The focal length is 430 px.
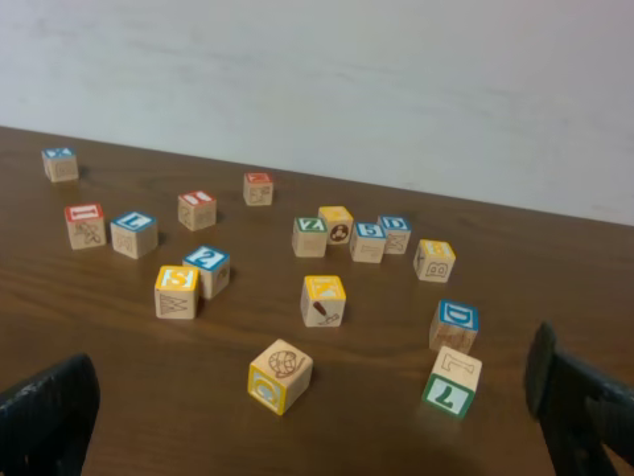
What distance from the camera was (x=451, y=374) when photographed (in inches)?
11.49

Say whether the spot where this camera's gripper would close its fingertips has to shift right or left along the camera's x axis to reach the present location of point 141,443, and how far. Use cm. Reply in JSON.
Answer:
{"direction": "left", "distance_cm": 10.2}

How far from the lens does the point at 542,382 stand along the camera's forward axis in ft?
0.302

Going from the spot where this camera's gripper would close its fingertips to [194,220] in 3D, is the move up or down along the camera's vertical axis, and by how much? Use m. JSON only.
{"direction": "up", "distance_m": 0.053}

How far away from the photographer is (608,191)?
598mm

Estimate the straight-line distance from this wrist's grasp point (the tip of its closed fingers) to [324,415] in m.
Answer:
0.208

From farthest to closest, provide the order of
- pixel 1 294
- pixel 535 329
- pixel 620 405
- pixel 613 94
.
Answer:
pixel 613 94 > pixel 535 329 > pixel 1 294 > pixel 620 405

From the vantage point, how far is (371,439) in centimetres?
27.6

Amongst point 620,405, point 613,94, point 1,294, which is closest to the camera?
point 620,405

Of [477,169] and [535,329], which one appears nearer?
[535,329]

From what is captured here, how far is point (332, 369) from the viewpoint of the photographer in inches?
12.59

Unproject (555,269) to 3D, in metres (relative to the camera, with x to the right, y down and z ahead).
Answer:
(0.273, 0.036, 0.493)

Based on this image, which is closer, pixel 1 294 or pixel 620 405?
pixel 620 405

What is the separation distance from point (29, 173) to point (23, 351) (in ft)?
0.971

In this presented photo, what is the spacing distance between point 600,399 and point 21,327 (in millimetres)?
356

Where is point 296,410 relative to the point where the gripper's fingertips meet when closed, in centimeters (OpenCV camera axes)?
(-1.2, 8.0, 19.0)

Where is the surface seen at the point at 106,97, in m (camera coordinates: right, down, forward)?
(-0.287, -0.191, 0.575)

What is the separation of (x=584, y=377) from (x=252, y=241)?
386mm

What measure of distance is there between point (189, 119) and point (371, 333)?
0.397 metres

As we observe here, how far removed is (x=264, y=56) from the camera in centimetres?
53.5

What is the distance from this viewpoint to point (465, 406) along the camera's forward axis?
0.292 metres

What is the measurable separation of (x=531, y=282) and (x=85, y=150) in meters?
0.584

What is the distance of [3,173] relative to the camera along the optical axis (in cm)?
49.2

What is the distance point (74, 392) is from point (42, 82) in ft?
2.078

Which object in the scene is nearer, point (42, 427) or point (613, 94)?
point (42, 427)

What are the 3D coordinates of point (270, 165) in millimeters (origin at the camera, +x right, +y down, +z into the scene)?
(-67, -103, 610)

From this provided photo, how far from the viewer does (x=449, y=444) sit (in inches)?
11.06
